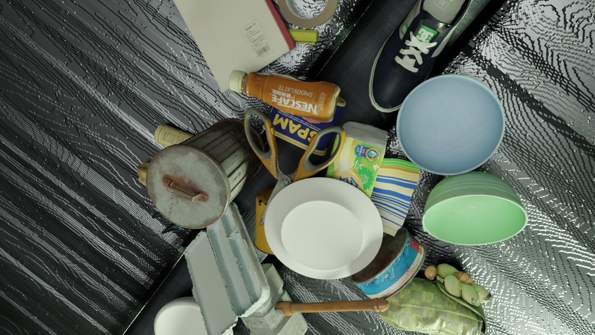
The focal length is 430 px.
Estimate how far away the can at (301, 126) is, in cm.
70.9
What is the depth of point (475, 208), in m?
0.633
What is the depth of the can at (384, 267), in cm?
72.4
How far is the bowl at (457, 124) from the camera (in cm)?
65.0
